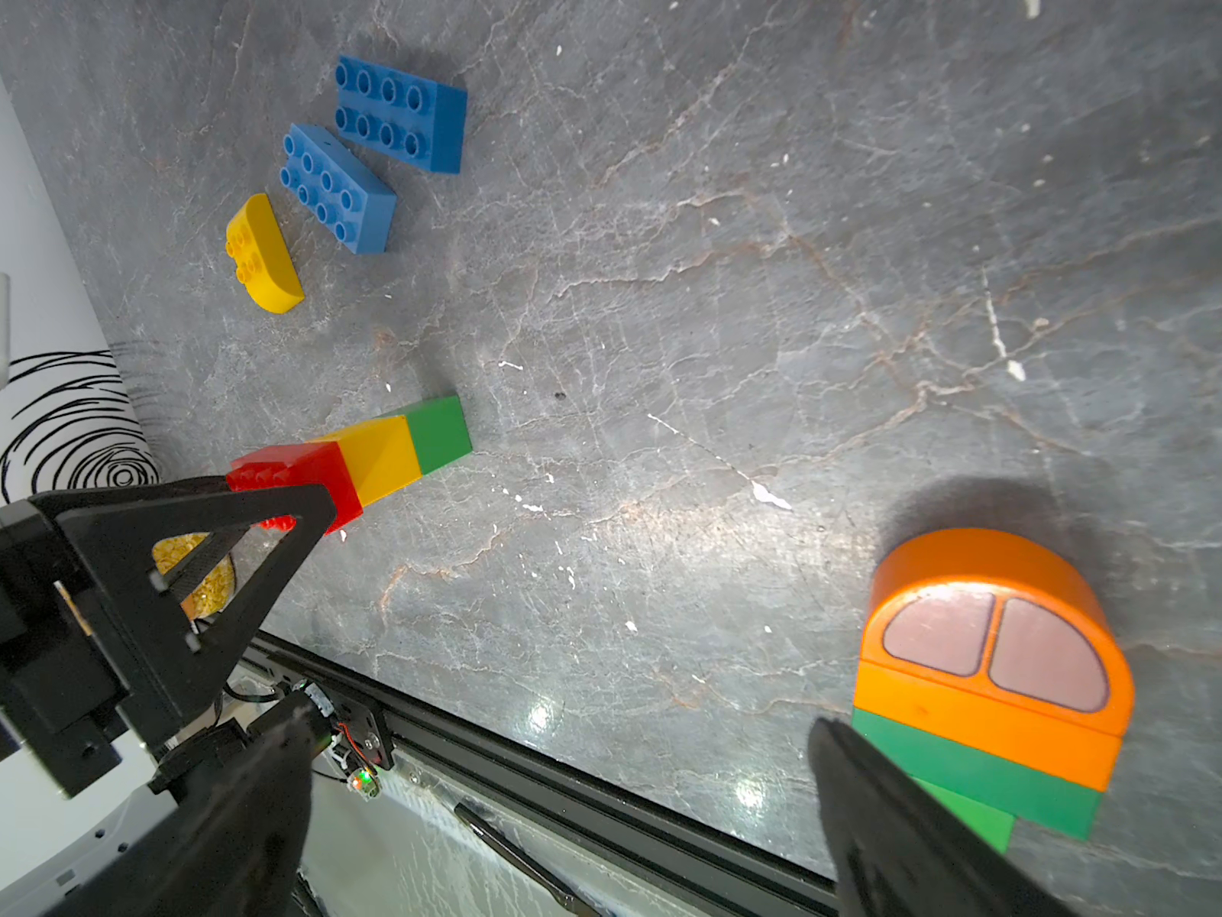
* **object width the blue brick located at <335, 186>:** 0.035 m
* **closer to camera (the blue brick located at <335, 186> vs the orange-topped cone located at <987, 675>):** the orange-topped cone
